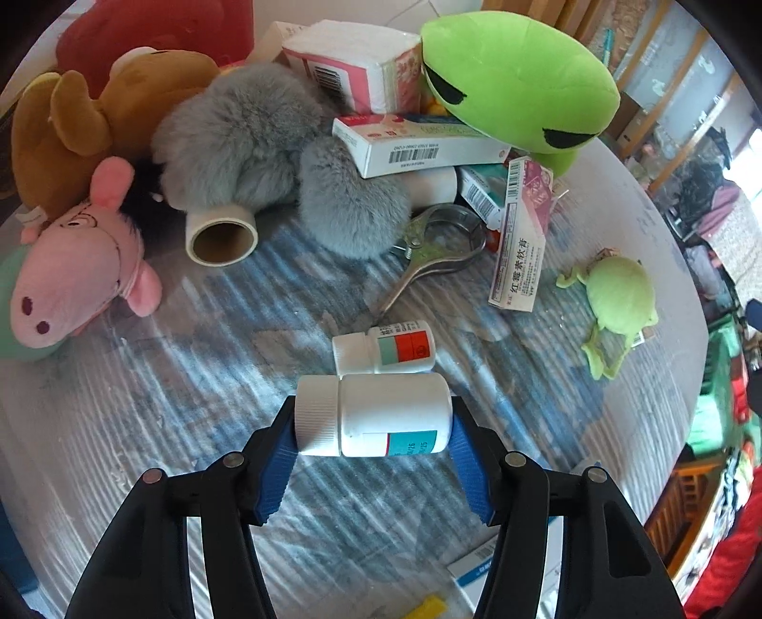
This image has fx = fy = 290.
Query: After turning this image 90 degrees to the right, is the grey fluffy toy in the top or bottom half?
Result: Top.
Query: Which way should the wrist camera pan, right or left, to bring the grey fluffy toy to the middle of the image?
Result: Left.
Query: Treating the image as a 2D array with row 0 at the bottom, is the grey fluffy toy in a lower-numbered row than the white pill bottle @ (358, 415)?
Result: No.
